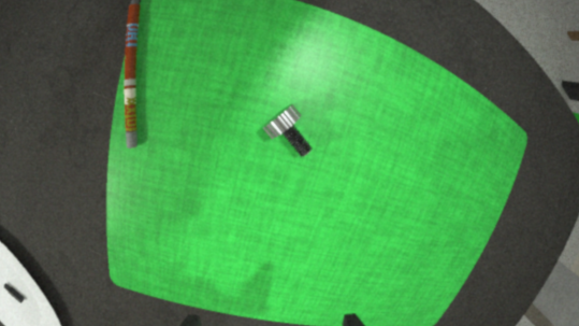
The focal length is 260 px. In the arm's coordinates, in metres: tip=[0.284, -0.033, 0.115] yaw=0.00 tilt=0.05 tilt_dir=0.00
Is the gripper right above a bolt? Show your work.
Bolt: at (291, 132)
Where the gripper would land: (263, 210)
Error right in the image ≈ 0.020 m
Error up in the image ≈ 0.068 m
Image right, in the arm's axes = (cos(yaw), sin(yaw)) = (cos(0.00), sin(0.00)) = (1.000, 0.000)
Image up, in the arm's axes = (-sin(yaw), cos(yaw)) = (0.000, 1.000)
Move = error right × image right + error up × image up = 0.020 × (1.000, 0.000) + 0.068 × (0.000, 1.000) = (0.020, 0.068) m
Goal = tip + move = (0.284, -0.033) + (0.020, 0.068) = (0.304, 0.035) m
Length of the move = √(0.020² + 0.068²) = 0.071 m
Lined up (within 0.02 m)? 0.071 ≥ 0.02, so no
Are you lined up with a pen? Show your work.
Pen: at (131, 71)
Where the gripper would land: (263, 210)
Error right in the image ≈ -0.102 m
Error up in the image ≈ 0.123 m
Image right, in the arm's axes = (cos(yaw), sin(yaw)) = (cos(0.00), sin(0.00)) = (1.000, 0.000)
Image up, in the arm's axes = (-sin(yaw), cos(yaw)) = (0.000, 1.000)
Move = error right × image right + error up × image up = -0.102 × (1.000, 0.000) + 0.123 × (0.000, 1.000) = (-0.102, 0.123) m
Goal = tip + move = (0.284, -0.033) + (-0.102, 0.123) = (0.182, 0.090) m
Length of the move = √((-0.102)² + 0.123²) = 0.160 m
Lined up (within 0.02 m)? 0.160 ≥ 0.02, so no
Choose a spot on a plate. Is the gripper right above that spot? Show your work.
Plate: at (0, 272)
Where the gripper would land: (263, 210)
Error right in the image ≈ -0.414 m
Error up in the image ≈ -0.096 m
Image right, in the arm's axes = (cos(yaw), sin(yaw)) = (cos(0.00), sin(0.00)) = (1.000, 0.000)
Image up, in the arm's axes = (-sin(yaw), cos(yaw)) = (0.000, 1.000)
Move = error right × image right + error up × image up = -0.414 × (1.000, 0.000) + (-0.096) × (0.000, 1.000) = (-0.414, -0.096) m
Goal = tip + move = (0.284, -0.033) + (-0.414, -0.096) = (-0.130, -0.129) m
Length of the move = √((-0.414)² + (-0.096)²) = 0.425 m
Lined up (within 0.02 m)? 0.425 ≥ 0.02, so no
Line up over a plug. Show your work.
Plug: at (14, 293)
Where the gripper would land: (263, 210)
Error right in the image ≈ -0.385 m
Error up in the image ≈ -0.124 m
Image right, in the arm's axes = (cos(yaw), sin(yaw)) = (cos(0.00), sin(0.00)) = (1.000, 0.000)
Image up, in the arm's axes = (-sin(yaw), cos(yaw)) = (0.000, 1.000)
Move = error right × image right + error up × image up = -0.385 × (1.000, 0.000) + (-0.124) × (0.000, 1.000) = (-0.385, -0.124) m
Goal = tip + move = (0.284, -0.033) + (-0.385, -0.124) = (-0.101, -0.157) m
Length of the move = √((-0.385)² + (-0.124)²) = 0.404 m
Lined up already (within 0.02 m)? 0.404 ≥ 0.02, so no
